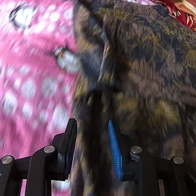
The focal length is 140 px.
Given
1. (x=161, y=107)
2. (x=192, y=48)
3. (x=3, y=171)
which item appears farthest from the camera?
(x=192, y=48)

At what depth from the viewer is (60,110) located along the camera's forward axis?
0.538 ft

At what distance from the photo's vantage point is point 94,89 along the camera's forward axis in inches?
6.51

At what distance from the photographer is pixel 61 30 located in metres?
0.203

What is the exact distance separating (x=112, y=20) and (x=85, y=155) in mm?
192

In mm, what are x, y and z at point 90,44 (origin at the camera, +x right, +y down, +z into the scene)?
(-9, -70, 177)

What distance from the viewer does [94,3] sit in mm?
200

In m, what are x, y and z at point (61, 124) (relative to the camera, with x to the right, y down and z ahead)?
(-0.043, 0.032, 0.159)

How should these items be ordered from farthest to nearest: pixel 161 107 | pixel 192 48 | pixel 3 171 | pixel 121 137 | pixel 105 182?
pixel 192 48, pixel 161 107, pixel 105 182, pixel 121 137, pixel 3 171

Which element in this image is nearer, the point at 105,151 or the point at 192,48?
the point at 105,151

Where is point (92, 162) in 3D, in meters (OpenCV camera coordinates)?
(-0.005, 0.068, 0.138)

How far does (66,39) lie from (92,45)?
0.179ft

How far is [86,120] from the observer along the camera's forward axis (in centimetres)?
15.2

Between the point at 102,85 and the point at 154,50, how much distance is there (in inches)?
4.38

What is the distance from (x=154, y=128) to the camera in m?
0.165

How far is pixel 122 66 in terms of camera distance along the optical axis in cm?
18.3

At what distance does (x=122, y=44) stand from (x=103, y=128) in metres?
0.119

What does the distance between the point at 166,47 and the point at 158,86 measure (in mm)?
80

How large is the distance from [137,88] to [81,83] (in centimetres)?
7.4

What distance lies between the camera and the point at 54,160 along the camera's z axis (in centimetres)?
7.4

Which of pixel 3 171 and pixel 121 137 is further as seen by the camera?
pixel 121 137

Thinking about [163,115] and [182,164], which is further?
[163,115]

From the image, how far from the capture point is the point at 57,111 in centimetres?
16.2
